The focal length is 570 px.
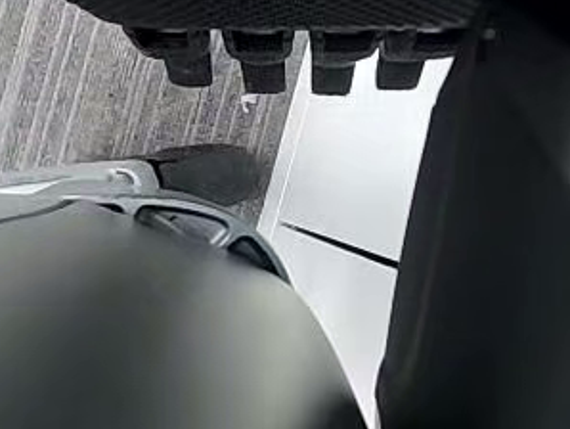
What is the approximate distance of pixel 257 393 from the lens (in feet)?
0.245

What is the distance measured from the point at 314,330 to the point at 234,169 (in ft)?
1.564

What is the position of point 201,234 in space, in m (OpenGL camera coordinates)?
(-0.027, -0.006, -0.184)

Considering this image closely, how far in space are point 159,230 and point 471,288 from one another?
0.094 metres

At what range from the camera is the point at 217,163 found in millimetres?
566

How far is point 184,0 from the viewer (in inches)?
2.77

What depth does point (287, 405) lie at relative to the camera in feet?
0.247

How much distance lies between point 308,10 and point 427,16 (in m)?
0.015

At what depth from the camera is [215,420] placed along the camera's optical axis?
6.8 cm

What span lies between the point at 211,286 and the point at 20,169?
1.785ft

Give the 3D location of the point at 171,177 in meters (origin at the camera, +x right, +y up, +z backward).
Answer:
(-0.111, 0.037, -0.554)

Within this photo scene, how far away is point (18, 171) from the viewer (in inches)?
22.63

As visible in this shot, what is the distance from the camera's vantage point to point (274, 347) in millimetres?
85

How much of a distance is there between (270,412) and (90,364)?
0.074 ft

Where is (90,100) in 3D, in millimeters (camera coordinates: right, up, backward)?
(-200, 118, -584)

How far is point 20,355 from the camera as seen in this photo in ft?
0.221

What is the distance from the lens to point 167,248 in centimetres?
11.6
